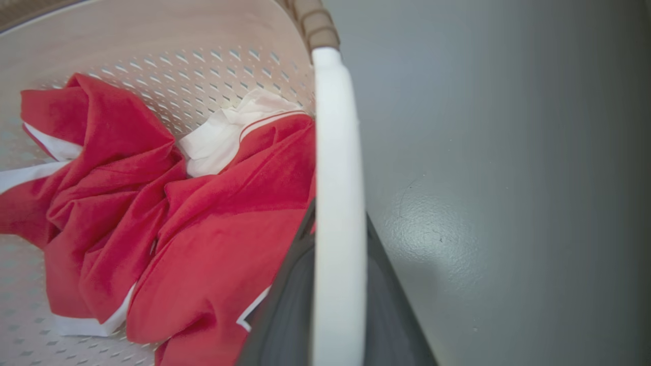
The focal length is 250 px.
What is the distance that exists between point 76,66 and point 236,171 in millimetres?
132

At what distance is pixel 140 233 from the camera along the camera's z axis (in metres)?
0.185

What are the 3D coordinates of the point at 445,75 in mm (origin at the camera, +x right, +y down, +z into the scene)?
(104, -92, 214)

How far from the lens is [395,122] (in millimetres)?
220

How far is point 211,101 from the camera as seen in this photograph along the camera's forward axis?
198 millimetres

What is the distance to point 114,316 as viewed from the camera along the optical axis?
0.589 ft

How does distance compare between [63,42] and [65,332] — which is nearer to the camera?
[63,42]

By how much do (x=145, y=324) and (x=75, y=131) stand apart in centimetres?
14.8

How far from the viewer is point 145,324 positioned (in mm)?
168

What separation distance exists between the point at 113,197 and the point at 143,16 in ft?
0.405

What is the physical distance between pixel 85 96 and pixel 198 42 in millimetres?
95

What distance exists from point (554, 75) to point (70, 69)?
373mm

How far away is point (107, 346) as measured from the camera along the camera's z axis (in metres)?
0.181

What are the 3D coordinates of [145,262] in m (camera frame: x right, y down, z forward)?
(-0.138, 0.061, 0.186)

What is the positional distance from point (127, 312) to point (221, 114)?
0.165m

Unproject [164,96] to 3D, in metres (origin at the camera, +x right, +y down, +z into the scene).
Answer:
(-0.126, -0.066, 0.191)

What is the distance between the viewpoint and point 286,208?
0.182 metres

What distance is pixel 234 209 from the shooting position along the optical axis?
0.182 metres

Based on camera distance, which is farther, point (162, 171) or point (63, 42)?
point (162, 171)

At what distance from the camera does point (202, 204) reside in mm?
180
